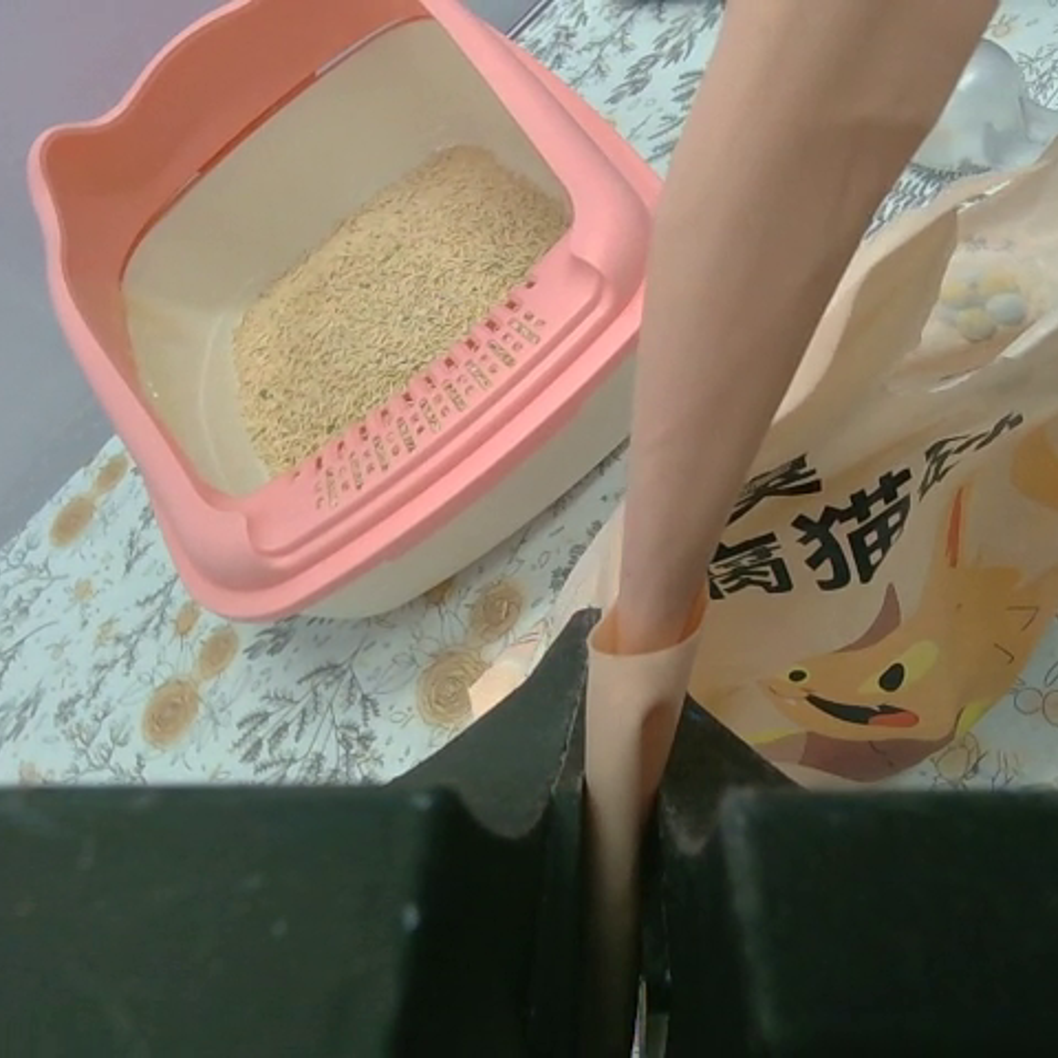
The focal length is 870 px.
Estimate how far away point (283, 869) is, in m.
0.032
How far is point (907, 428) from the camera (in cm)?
17.1
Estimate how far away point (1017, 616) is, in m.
0.263
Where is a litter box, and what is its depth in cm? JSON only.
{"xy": [283, 111], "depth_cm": 54.3}
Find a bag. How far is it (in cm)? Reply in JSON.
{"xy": [891, 571], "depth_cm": 20.3}
